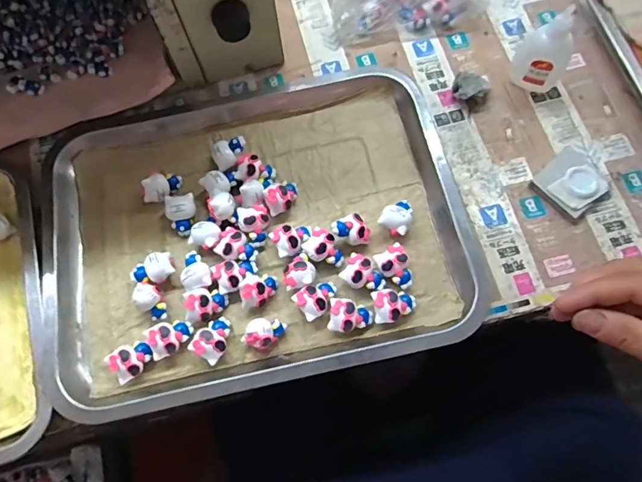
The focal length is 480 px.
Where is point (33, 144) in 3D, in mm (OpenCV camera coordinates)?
(-277, -93, 458)

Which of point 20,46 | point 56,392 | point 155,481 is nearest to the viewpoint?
point 56,392

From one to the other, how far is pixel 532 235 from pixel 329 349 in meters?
0.198

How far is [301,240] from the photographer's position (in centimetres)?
40.3

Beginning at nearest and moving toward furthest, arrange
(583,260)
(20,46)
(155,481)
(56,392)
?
(56,392) < (583,260) < (20,46) < (155,481)

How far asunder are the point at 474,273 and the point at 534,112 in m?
0.176

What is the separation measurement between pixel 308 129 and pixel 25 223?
0.860 feet

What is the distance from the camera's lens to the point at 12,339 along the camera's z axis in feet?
1.295

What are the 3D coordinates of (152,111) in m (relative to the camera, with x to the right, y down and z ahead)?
(-0.165, -0.127, 0.464)

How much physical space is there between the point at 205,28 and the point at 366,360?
1.013ft

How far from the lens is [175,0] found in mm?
377

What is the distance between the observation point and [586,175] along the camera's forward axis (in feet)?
1.349

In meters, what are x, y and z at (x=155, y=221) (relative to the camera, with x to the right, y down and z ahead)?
(-0.148, -0.017, 0.426)

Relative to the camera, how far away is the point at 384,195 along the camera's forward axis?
43.0cm

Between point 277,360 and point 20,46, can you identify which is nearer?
point 277,360

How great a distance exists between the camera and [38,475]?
1.869 feet

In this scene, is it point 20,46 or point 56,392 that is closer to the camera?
point 56,392

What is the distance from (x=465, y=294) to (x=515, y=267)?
5.2 centimetres

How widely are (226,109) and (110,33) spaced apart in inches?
5.37

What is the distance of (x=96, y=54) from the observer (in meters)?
0.468

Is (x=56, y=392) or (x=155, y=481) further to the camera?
(x=155, y=481)

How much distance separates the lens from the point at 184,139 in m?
0.450

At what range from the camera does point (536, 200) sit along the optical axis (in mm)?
422
